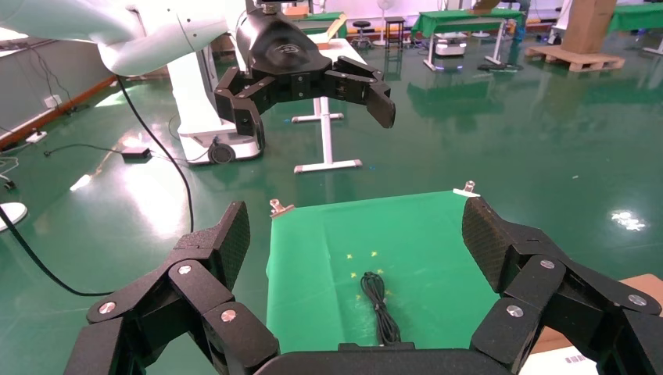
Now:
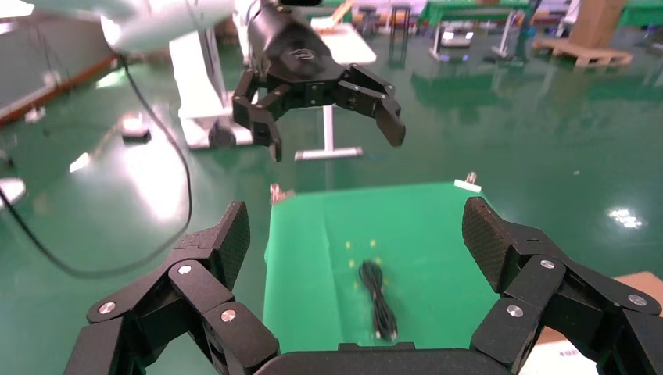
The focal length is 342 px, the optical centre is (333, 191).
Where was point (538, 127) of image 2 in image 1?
[535, 133]
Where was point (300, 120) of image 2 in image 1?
[299, 134]
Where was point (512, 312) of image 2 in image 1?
on the gripper
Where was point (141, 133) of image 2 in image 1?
[141, 151]
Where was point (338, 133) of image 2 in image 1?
[337, 146]
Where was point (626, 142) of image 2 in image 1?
[623, 145]
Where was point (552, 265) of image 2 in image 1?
on the gripper
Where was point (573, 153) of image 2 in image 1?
[571, 157]
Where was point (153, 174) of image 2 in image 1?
[154, 192]
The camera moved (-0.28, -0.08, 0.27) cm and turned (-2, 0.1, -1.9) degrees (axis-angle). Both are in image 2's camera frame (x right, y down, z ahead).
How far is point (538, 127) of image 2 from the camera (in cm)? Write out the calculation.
In image 1: (535, 133)
Lens distortion: small
With the camera's turn undone = (535, 133) rotated by (2, -0.1, 1.9) degrees = (537, 127)
Shift in x = 537 - 538 = -1 px, too small to triangulate
Depth by eye ≈ 157.8 cm
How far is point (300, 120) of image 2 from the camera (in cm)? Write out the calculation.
In image 1: (299, 134)
Lens distortion: small
With the camera's turn undone = (299, 134) rotated by (2, -0.1, 1.9) degrees = (300, 121)
Shift in y = 121 - 120 = 1 px, too small to triangulate
Depth by eye ≈ 156.3 cm
